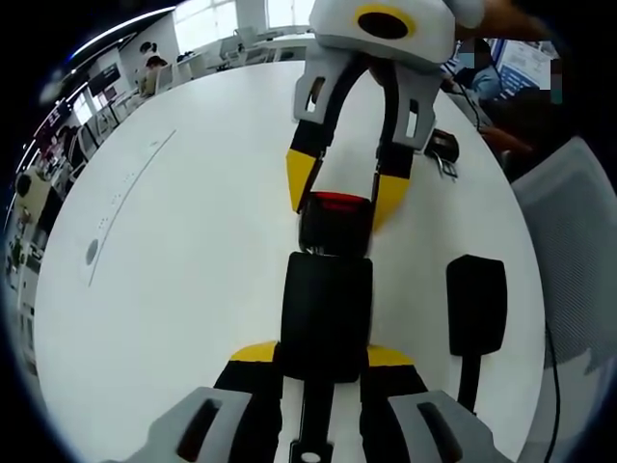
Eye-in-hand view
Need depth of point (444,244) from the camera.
about 0.159 m
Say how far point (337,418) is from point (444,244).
about 0.167 m
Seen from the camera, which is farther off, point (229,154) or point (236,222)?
point (229,154)
